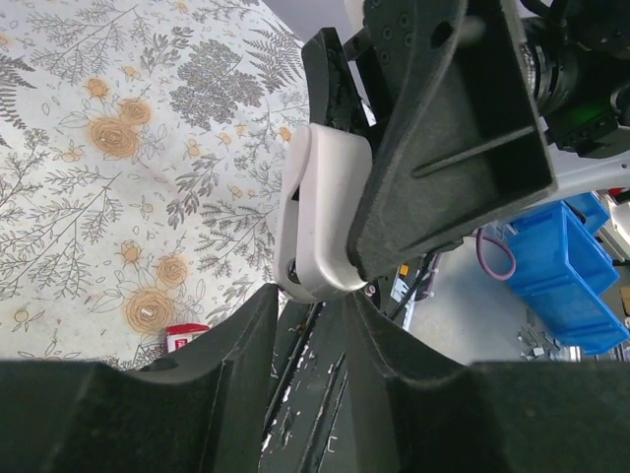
Input: camera to the spot at [163, 182] distance pls
1) 14.4 cm
2) 23.3 cm
3) 60.8 cm
4) 37.7 cm
Output: 4)
Input: If I drew a straight line from the spot at [141, 141] to the spot at [83, 62], how long would it be?
1) 53.0 cm
2) 16.8 cm
3) 29.9 cm
4) 9.5 cm
Output: 4)
Input: The spot at [233, 190] to the spot at [163, 182], how far?
1) 7.5 cm
2) 10.8 cm
Output: 1)
Input: Find the distance between the spot at [233, 190] and the camera.
1) 42.3 cm
2) 74.6 cm
Output: 1)
Input: between the spot at [542, 37] and the spot at [141, 141] which is further from camera
1) the spot at [141, 141]
2) the spot at [542, 37]
Output: 1)
Input: How much more depth does the spot at [527, 328] have than the spot at [83, 62]?
1) 17.2 cm
2) 31.6 cm
Output: 2)
Input: How far from the camera would you say the spot at [167, 171] is?
1) 10.1 cm
2) 38.3 cm
3) 19.6 cm
4) 74.8 cm
Output: 2)
Input: What is the Euclidean distance between the spot at [167, 171] and the spot at [542, 37]?
1) 6.6 cm
2) 32.9 cm
3) 11.3 cm
4) 19.3 cm
Output: 2)
